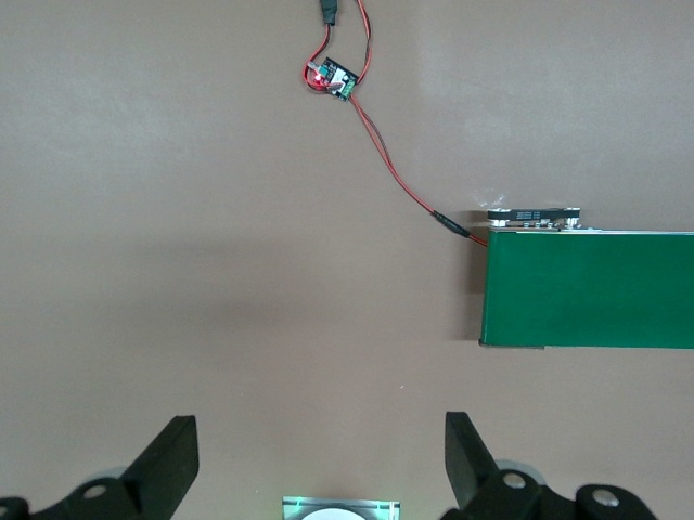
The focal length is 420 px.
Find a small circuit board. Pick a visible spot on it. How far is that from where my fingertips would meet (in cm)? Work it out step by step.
Where the fingertips would meet: at (323, 423), depth ≈ 16.4 cm
Small circuit board: at (331, 70), depth ≈ 53.1 cm
Ahead = object depth − fingertip depth = 53.1 − 16.4 = 36.7 cm
Right of the fingertips ≈ -1.4 cm
Down from the fingertips ≈ -30.9 cm
Straight-line distance = √(ahead² + right² + down²) = √(36.7² + (-1.4)² + (-30.9)²) = 48.0 cm
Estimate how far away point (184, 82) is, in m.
0.554
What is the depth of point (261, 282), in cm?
61.2
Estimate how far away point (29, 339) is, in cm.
65.1
